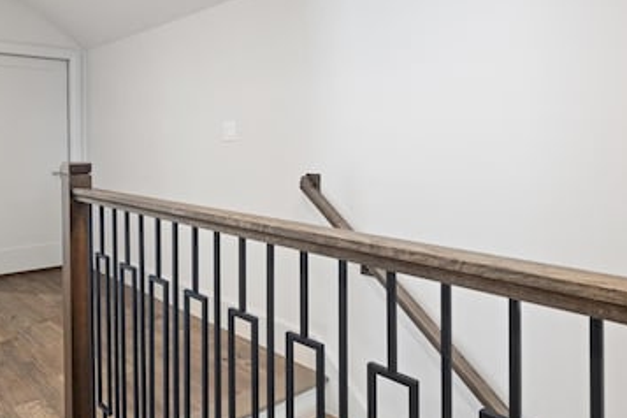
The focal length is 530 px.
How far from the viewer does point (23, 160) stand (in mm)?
4313

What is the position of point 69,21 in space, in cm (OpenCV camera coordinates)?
(-204, -156, 409)

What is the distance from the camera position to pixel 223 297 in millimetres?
3323

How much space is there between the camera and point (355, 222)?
243 centimetres

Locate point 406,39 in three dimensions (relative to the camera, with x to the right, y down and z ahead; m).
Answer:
(0.38, -0.70, 2.14)

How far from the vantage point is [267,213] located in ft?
9.38

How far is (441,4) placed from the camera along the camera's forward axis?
79.1 inches

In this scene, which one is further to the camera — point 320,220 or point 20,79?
point 20,79

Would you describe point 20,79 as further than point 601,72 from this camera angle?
Yes

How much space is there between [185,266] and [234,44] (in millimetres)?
1707

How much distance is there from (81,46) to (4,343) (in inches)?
107

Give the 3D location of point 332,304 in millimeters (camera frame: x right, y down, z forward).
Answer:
(83, 450, 2662)

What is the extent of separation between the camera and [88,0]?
363 cm

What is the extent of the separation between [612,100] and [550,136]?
0.21 m

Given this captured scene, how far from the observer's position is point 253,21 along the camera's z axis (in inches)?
110

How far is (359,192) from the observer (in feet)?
7.90

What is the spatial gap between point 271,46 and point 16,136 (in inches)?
109

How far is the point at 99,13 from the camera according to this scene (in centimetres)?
373

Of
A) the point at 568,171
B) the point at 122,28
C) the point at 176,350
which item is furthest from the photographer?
the point at 122,28

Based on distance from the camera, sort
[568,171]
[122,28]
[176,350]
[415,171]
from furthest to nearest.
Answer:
[122,28] → [415,171] → [568,171] → [176,350]

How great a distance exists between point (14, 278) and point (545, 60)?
4.19 m

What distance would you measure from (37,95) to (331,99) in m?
3.15

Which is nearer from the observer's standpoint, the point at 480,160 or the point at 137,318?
the point at 137,318
